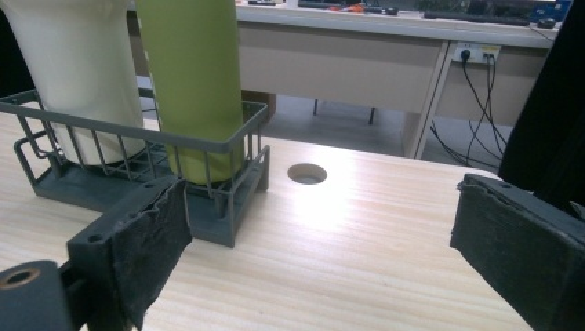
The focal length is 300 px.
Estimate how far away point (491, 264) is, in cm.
8.0
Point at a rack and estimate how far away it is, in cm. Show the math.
Position in the image: (88, 186)
Opposite edges: (20, 162), (268, 175)
Apparent span = √((268 - 20)² + (175 - 162)²) = 248 px
True span ≈ 24.9 cm
Depth = focal length × true span / apparent span = 300 × 24.9 / 248 = 30.1 cm
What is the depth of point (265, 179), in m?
0.335
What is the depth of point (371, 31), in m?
1.298
